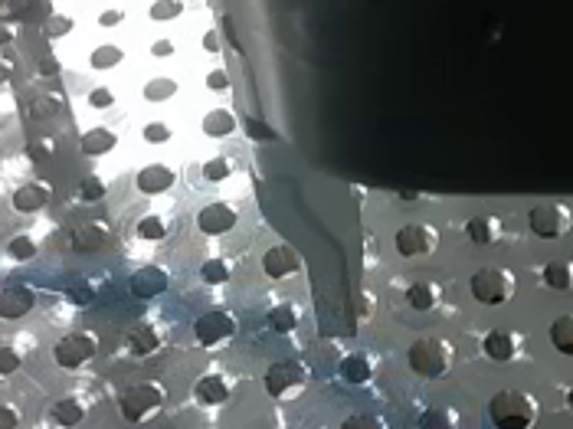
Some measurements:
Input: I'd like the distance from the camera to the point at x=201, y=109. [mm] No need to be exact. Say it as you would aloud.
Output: two hundred forty-six millimetres
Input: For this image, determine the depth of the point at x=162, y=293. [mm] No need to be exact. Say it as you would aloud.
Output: two hundred sixteen millimetres
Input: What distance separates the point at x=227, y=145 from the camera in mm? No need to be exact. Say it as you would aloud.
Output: two hundred thirty-seven millimetres
